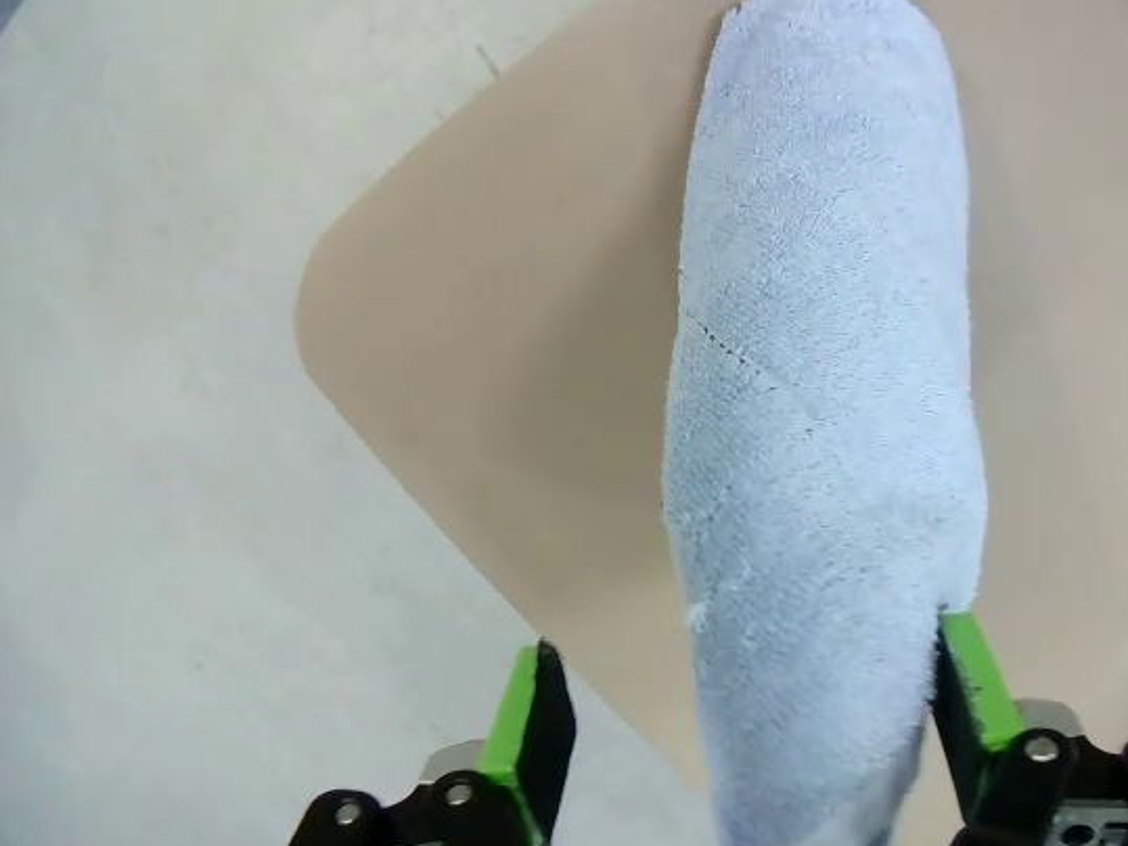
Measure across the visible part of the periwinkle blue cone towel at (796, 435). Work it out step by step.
Real span ≈ 6.3 cm
Edge pixels: (667, 444), (974, 425)
Apparent span = sqrt((974 - 667)^2 + (444 - 425)^2) = 308 px
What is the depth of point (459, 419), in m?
0.273
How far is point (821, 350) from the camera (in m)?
0.143
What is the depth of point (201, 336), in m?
1.125
